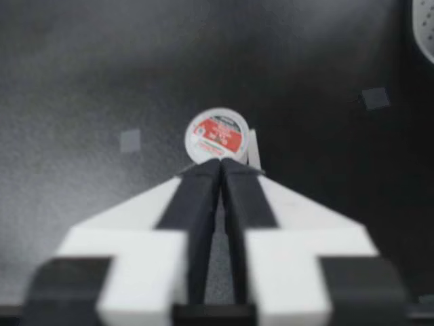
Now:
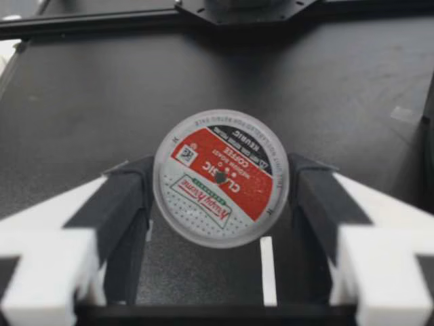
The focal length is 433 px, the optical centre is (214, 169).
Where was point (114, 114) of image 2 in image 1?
[80, 17]
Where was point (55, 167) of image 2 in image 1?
[35, 86]
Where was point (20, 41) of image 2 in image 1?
out of view
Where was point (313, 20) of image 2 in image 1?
out of view
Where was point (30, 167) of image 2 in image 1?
[11, 90]
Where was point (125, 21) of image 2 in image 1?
out of view
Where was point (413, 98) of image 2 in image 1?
out of view
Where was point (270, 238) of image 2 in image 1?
[254, 131]
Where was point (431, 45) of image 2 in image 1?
out of view
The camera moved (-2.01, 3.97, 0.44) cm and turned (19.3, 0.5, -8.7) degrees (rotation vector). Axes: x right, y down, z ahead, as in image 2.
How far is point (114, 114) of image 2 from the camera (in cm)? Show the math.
Match in image 1: (80, 17)
Lens distortion: small
Corrected for the turn = (80, 17) rotated by (-19.3, -0.5, 8.7) degrees = (97, 151)
Shift in y = 151 - 114 = 37 px
Pixels from centre = 151 - 169 = -18 px
Depth = (focal length * move down - pixels from centre * move ahead) / shift = (433 * 3.97 - (-18) * 0.44) / 37 = (1719.01 - (-7.92)) / 37 = 1726.93 / 37 = 46.7 cm
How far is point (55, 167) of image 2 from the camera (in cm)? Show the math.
Match in image 1: (35, 86)
Lens distortion: small
Corrected for the turn = (35, 86) rotated by (-19.3, -0.5, 8.7) degrees = (37, 207)
Shift in y = 207 - 167 = 40 px
Pixels from centre = 207 - 169 = 38 px
Depth = (focal length * move down - pixels from centre * move ahead) / shift = (433 * 3.97 - 38 * 0.44) / 40 = (1719.01 - 16.72) / 40 = 1702.29 / 40 = 42.6 cm
